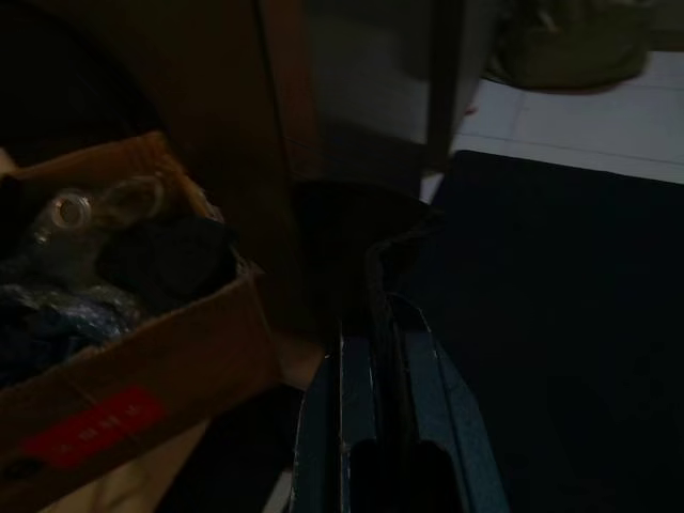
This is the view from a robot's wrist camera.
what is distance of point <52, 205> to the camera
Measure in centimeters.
38
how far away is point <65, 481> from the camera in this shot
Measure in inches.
15
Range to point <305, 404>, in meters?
0.07
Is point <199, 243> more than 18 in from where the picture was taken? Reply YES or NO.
NO
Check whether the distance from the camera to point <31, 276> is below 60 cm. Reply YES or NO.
YES
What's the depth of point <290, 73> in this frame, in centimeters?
51
